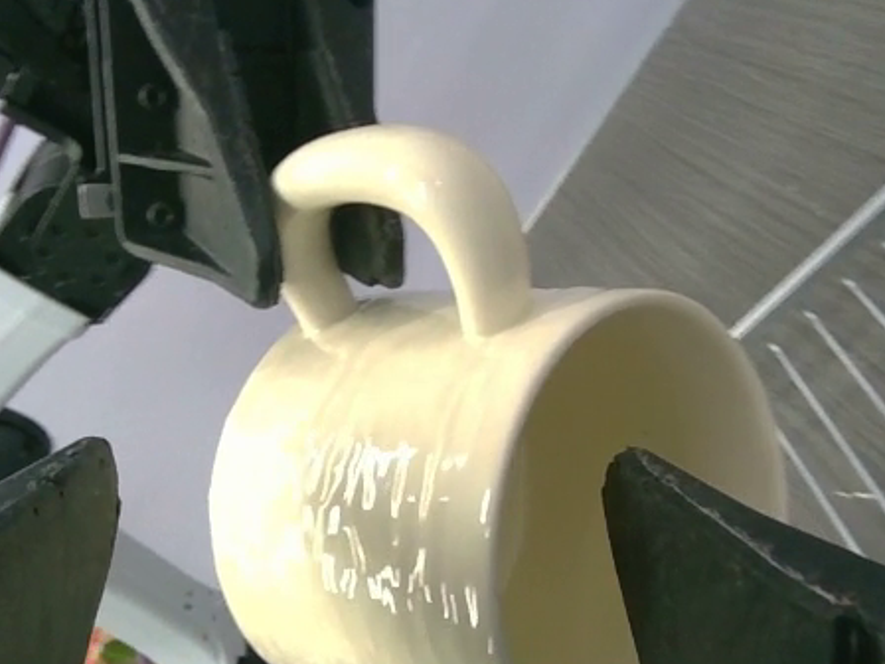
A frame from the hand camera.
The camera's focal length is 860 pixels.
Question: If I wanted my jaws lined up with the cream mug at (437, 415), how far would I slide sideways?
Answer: Right by 1.3 centimetres

